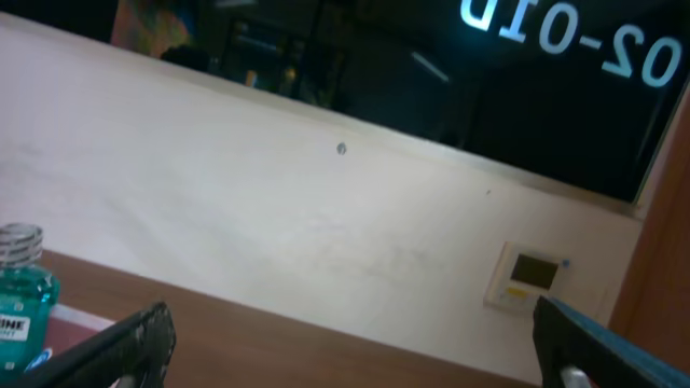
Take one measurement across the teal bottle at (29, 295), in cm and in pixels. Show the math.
Physical size ≈ 13.7 cm
Edge pixels: (29, 225), (29, 361)
Size in the image = 361 − 225 = 136 px
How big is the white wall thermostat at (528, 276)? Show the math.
Physical size ≈ 12.0 cm
Edge pixels: (517, 312), (536, 251)
Size in the image = √((536 − 517)² + (312 − 251)²) = 64 px
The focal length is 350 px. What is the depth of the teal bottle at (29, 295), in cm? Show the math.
Distance = focal length × physical size / size in the image = 350 × 13.7 / 136 = 35.3 cm
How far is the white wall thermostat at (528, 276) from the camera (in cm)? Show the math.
Distance = focal length × physical size / size in the image = 350 × 12.0 / 64 = 65.6 cm
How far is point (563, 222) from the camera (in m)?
0.64
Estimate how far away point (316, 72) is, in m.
0.64
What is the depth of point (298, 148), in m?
0.62
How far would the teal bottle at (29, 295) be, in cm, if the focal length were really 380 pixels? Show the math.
Distance = focal length × physical size / size in the image = 380 × 13.7 / 136 = 38.3 cm
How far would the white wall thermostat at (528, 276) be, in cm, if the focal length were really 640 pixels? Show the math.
Distance = focal length × physical size / size in the image = 640 × 12.0 / 64 = 120.0 cm
